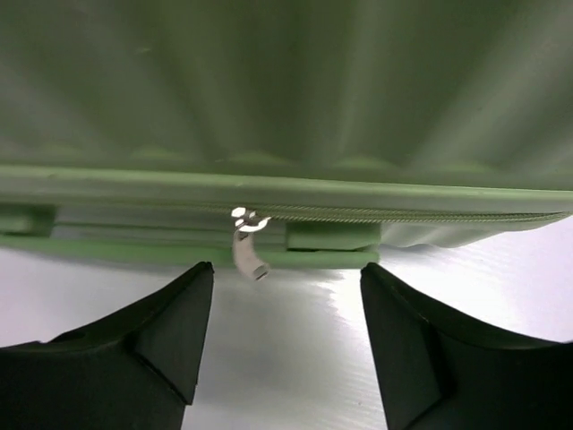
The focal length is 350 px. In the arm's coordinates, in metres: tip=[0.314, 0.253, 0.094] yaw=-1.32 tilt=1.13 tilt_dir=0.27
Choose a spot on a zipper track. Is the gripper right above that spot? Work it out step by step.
Zipper track: at (281, 212)
Going straight down, the gripper lands at: (296, 289)
Error right in the picture: about -0.002 m
Error up in the picture: about 0.026 m
Picture right, in the arm's axes = (cos(yaw), sin(yaw)) = (cos(-1.32), sin(-1.32)) = (0.248, -0.969)
Picture up, in the arm's axes = (-sin(yaw), cos(yaw)) = (0.969, 0.248)
Move = error right * picture right + error up * picture up = -0.002 * (0.248, -0.969) + 0.026 * (0.969, 0.248) = (0.025, 0.008) m
Target = tip + move = (0.314, 0.253) + (0.025, 0.008) = (0.339, 0.261) m
Distance to move = sqrt(0.025^2 + 0.008^2) = 0.026 m
Lined up (within 0.02 m)? 0.026 >= 0.02, so no
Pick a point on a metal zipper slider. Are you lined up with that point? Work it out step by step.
Metal zipper slider: at (249, 264)
Going straight down, the gripper lands at: (296, 289)
Error right in the picture: about -0.020 m
Error up in the picture: about 0.007 m
Picture right, in the arm's axes = (cos(yaw), sin(yaw)) = (cos(-1.32), sin(-1.32)) = (0.248, -0.969)
Picture up, in the arm's axes = (-sin(yaw), cos(yaw)) = (0.969, 0.248)
Move = error right * picture right + error up * picture up = -0.020 * (0.248, -0.969) + 0.007 * (0.969, 0.248) = (0.002, 0.021) m
Target = tip + move = (0.314, 0.253) + (0.002, 0.021) = (0.316, 0.274) m
Distance to move = sqrt(0.002^2 + 0.021^2) = 0.021 m
Lined up (within 0.02 m)? 0.021 >= 0.02, so no
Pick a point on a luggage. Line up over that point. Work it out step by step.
Luggage: at (363, 124)
Going straight down, the gripper lands at: (296, 289)
Error right in the picture: about 0.026 m
Error up in the picture: about 0.033 m
Picture right, in the arm's axes = (cos(yaw), sin(yaw)) = (cos(-1.32), sin(-1.32)) = (0.248, -0.969)
Picture up, in the arm's axes = (-sin(yaw), cos(yaw)) = (0.969, 0.248)
Move = error right * picture right + error up * picture up = 0.026 * (0.248, -0.969) + 0.033 * (0.969, 0.248) = (0.038, -0.017) m
Target = tip + move = (0.314, 0.253) + (0.038, -0.017) = (0.352, 0.236) m
Distance to move = sqrt(0.038^2 + (-0.017)^2) = 0.042 m
Lined up already (within 0.02 m)? 0.042 >= 0.02, so no
